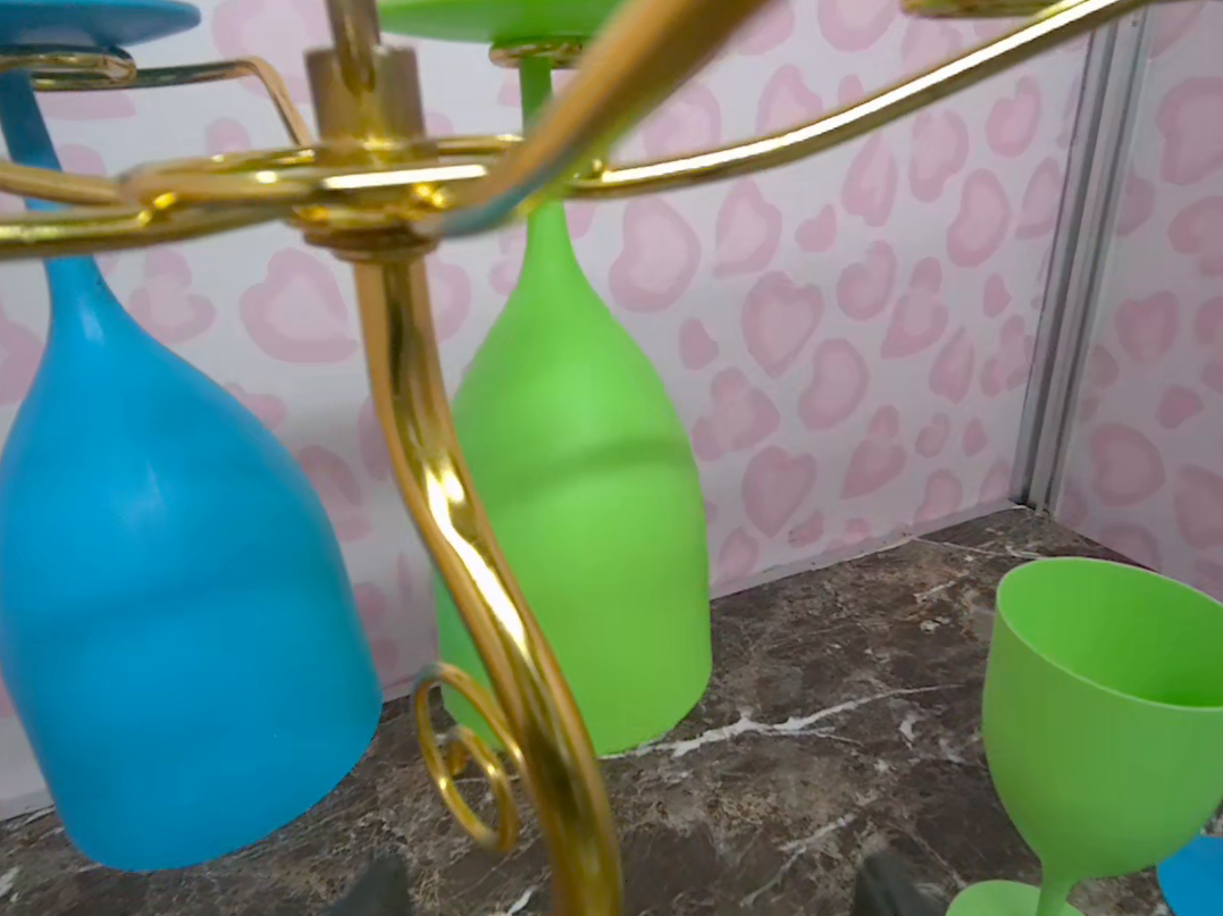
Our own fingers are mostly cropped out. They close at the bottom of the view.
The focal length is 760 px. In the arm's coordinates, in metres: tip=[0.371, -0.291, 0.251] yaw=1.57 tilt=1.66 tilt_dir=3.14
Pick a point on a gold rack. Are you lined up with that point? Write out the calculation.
Gold rack: at (371, 186)
Where the gripper would land, going straight down: (619, 904)
Gap right in the image: about -0.027 m
Gap up in the image: about 0.023 m
Image right, in the arm's axes = (cos(yaw), sin(yaw)) = (cos(1.57), sin(1.57)) = (0.001, 1.000)
Image up, in the arm's axes = (-sin(yaw), cos(yaw)) = (-1.000, 0.001)
Move = gap right * image right + gap up * image up = -0.027 * (0.001, 1.000) + 0.023 * (-1.000, 0.001) = (-0.023, -0.027) m
New position = tip + move = (0.371, -0.291) + (-0.023, -0.027) = (0.348, -0.318) m
Distance to move = sqrt((-0.023)^2 + (-0.027)^2) = 0.035 m
Lined up (within 0.02 m)? 0.035 >= 0.02, so no
